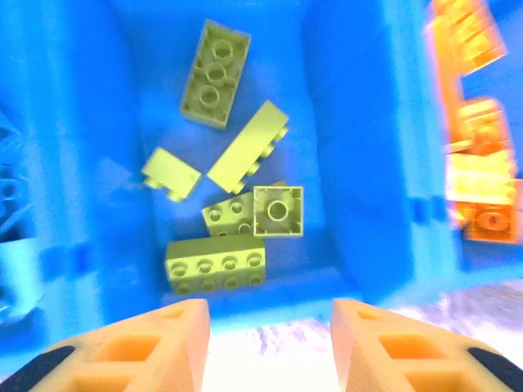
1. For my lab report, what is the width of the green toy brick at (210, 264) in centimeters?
approximately 3.4 cm
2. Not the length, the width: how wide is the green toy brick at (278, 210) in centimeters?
approximately 3.2 cm
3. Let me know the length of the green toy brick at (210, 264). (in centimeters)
approximately 6.4 cm
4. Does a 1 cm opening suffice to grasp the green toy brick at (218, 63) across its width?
no
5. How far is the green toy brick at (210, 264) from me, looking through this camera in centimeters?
approximately 20.4 cm
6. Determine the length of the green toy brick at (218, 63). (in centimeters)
approximately 6.6 cm
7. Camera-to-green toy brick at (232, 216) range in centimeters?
approximately 22.8 cm
